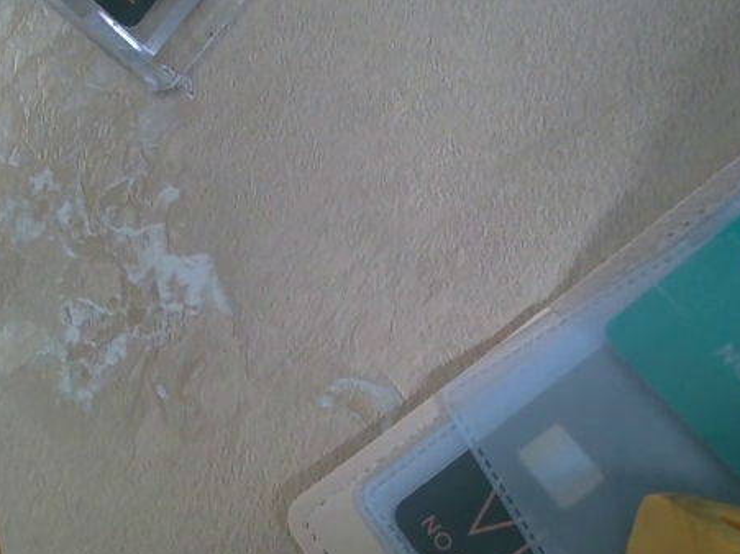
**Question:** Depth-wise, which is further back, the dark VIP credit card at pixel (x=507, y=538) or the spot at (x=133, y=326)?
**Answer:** the spot at (x=133, y=326)

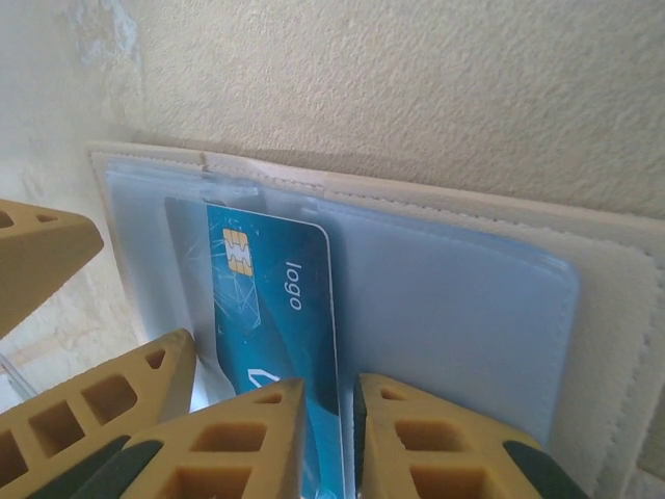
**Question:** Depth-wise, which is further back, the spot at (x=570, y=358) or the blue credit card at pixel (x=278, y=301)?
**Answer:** the blue credit card at pixel (x=278, y=301)

